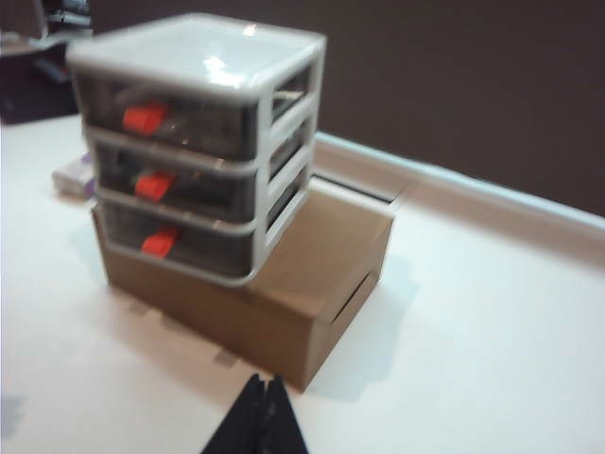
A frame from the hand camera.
What depth does the camera see the spot at pixel <590, 53> at in centimeters?
Answer: about 52.3 cm
need distance the spot at pixel <432, 430> to the spot at pixel <331, 150>
I need it in centimeters.
Answer: about 51.9 cm
Find the difference in distance from the camera, the spot at pixel <3, 41> versus the spot at pixel <432, 430>. I need it in centimeters.
Answer: about 77.4 cm
So which is further, the spot at pixel <331, 150> or the spot at pixel <443, 412>?
Answer: the spot at pixel <331, 150>
I want to know how far the spot at pixel <249, 41> is from the spot at pixel <443, 412>. I need it in centimeters.
Answer: about 34.1 cm
Compare the depth of the spot at pixel <249, 41> and the spot at pixel <395, 122>; which is closer to the camera?
Answer: the spot at pixel <249, 41>
how far is the spot at pixel <3, 41> from the spot at pixel <590, 53> in real life
I need it in centimeters.
Answer: about 132.0 cm
